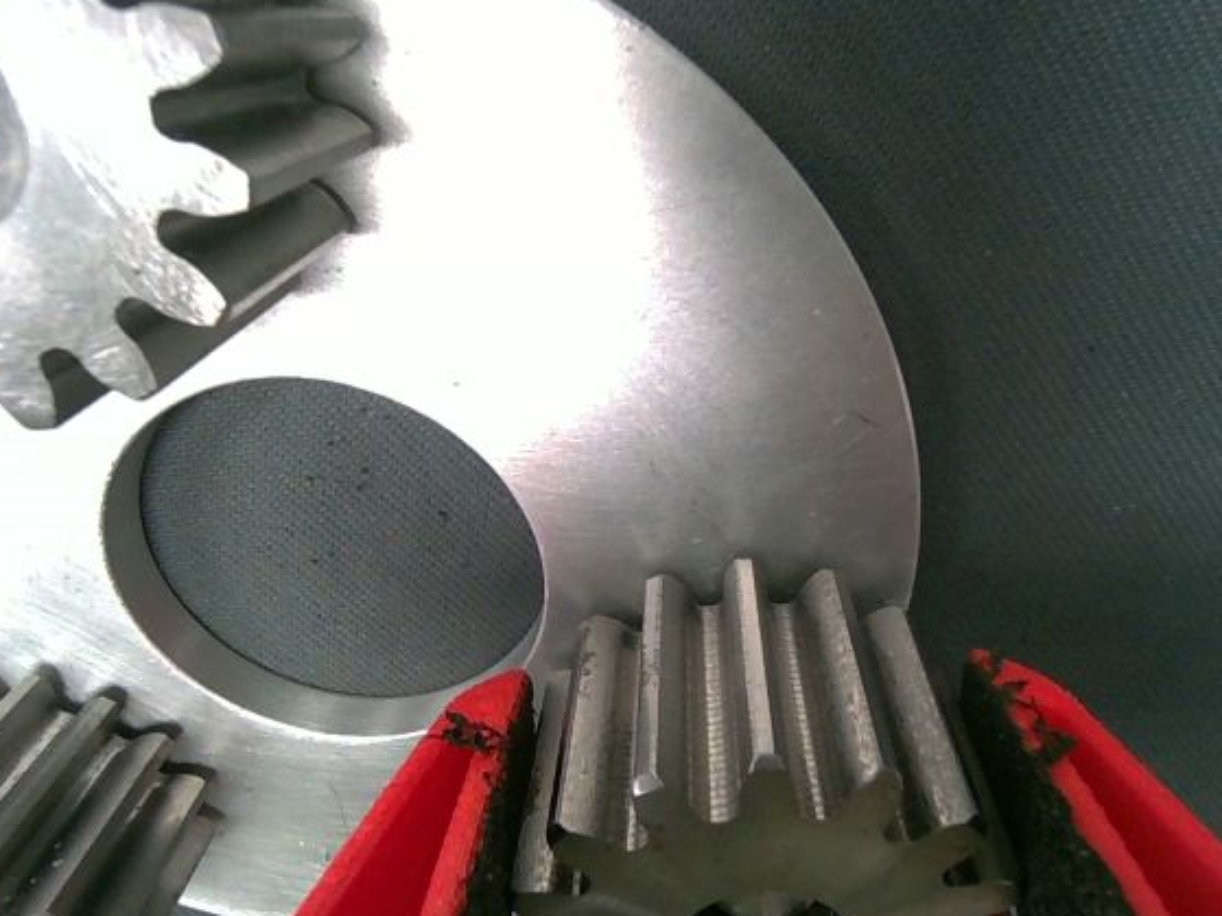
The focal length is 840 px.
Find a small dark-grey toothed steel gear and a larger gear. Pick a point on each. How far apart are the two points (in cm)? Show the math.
Small dark-grey toothed steel gear: pixel (750, 812), depth: about 7.1 cm
Larger gear: pixel (149, 136), depth: about 5.6 cm
Difference in the image plane: about 6.6 cm
Depth difference = 7.1 - 5.6 = 1.5 cm
Straight-line distance = sqrt(difference in the image plane^2 + depth difference^2) = sqrt(6.6^2 + 1.5^2) = 6.8 cm
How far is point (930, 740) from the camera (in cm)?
7.8
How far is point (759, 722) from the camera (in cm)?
7.3
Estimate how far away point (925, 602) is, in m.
0.11
